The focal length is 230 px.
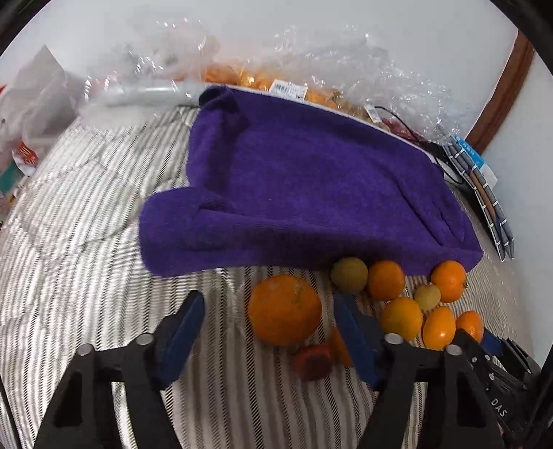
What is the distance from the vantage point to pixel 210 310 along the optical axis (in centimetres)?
12.3

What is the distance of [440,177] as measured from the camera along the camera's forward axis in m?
0.279

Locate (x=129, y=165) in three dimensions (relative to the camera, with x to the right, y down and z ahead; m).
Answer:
(-0.137, -0.058, 0.174)

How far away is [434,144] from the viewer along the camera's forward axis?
368 millimetres

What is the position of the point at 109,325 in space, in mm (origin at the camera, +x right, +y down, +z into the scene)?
(-99, 59, 95)

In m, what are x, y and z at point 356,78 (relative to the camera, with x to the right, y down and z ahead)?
(0.154, -0.282, 0.344)

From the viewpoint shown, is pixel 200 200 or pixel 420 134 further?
pixel 420 134

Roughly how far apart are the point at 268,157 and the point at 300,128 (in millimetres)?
84

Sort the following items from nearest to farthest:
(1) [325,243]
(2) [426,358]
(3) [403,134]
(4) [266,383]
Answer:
(2) [426,358], (4) [266,383], (1) [325,243], (3) [403,134]

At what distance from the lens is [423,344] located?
0.141m

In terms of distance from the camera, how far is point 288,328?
4.15 inches

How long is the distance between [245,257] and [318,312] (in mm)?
56

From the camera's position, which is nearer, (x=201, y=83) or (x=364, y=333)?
(x=364, y=333)

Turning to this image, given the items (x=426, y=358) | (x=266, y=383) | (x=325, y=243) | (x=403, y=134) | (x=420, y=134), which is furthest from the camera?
(x=403, y=134)

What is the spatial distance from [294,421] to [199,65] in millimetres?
372

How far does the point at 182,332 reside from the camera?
7.6 centimetres

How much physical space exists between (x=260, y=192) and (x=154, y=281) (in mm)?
108

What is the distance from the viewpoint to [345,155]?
0.869ft

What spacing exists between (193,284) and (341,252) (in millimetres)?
98

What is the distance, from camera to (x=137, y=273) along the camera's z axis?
12.2 cm

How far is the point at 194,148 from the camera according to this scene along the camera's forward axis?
157mm

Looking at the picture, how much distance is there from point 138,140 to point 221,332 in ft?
0.690

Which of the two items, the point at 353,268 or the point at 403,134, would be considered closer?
the point at 353,268
